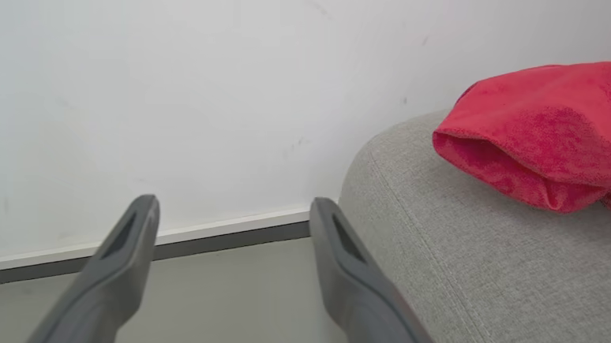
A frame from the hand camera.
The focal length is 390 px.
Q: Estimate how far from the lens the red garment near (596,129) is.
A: about 22.4 centimeters
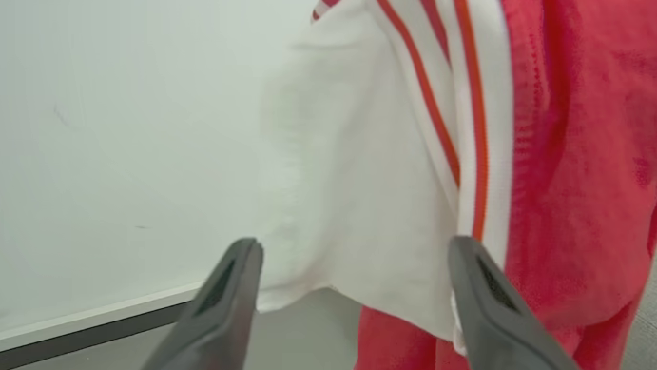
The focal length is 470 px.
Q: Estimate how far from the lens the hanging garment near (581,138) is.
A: about 11.8 centimeters
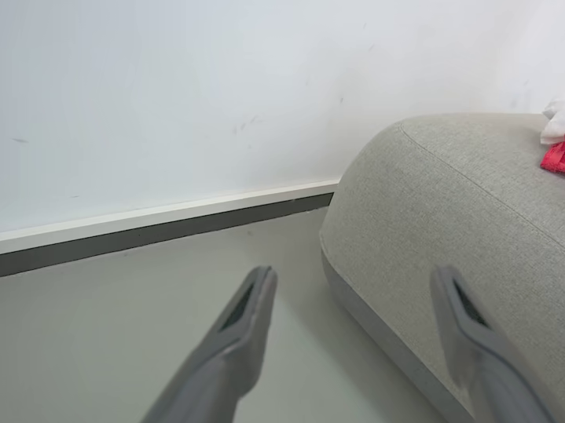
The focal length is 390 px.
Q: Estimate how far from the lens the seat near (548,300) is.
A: about 32.9 centimeters
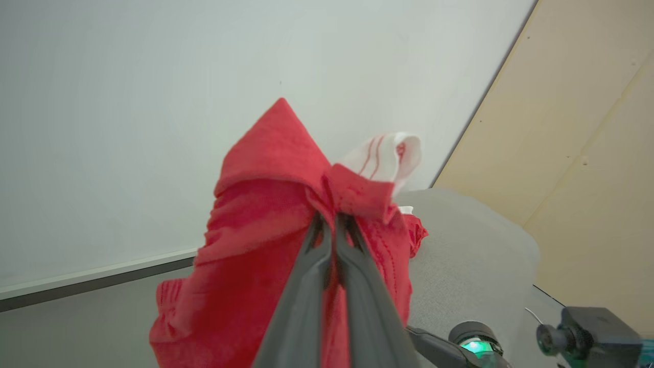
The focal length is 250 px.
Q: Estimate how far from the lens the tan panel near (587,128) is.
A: about 111.5 centimeters
